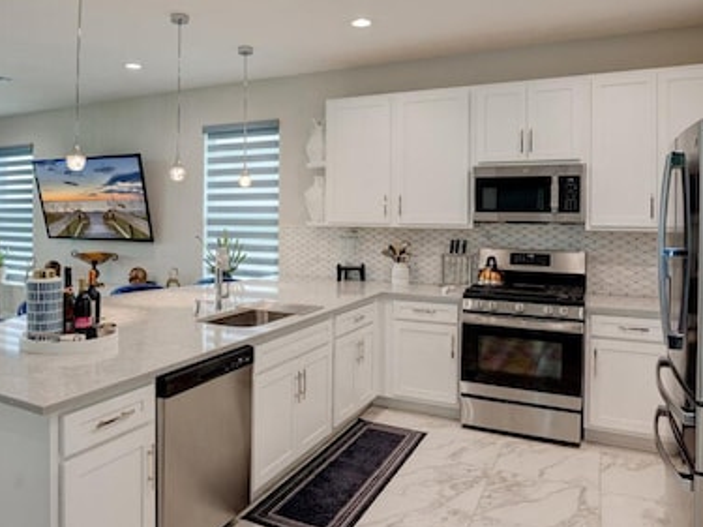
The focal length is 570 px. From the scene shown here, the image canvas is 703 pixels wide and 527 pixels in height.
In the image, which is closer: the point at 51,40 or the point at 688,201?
the point at 688,201

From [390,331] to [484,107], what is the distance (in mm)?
1818

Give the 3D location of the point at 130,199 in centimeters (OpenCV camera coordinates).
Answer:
(-244, -70, 599)

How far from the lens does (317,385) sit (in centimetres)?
355

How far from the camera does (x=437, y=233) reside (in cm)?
482

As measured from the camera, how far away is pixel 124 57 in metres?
4.42

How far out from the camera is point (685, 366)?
226 cm

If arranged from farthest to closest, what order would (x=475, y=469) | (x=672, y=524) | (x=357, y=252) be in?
(x=357, y=252)
(x=475, y=469)
(x=672, y=524)

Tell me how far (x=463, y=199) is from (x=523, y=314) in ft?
3.15

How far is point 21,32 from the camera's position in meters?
3.73

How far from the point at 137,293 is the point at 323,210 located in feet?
5.73

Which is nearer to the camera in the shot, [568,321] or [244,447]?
[244,447]

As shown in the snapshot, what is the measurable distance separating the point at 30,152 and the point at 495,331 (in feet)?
20.1

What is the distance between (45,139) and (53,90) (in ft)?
4.12

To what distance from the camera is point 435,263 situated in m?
4.86

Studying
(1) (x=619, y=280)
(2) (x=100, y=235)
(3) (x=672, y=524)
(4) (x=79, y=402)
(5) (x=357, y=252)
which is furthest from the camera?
(2) (x=100, y=235)

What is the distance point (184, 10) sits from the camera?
3400mm

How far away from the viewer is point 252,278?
5.52 meters

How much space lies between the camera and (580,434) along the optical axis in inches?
155

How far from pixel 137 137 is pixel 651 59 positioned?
4857mm

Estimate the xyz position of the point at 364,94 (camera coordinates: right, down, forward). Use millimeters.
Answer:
(108, -1491, 4917)

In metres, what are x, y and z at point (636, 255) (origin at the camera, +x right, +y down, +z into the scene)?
(2.03, -0.07, 4.29)

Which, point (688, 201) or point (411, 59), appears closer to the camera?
point (688, 201)
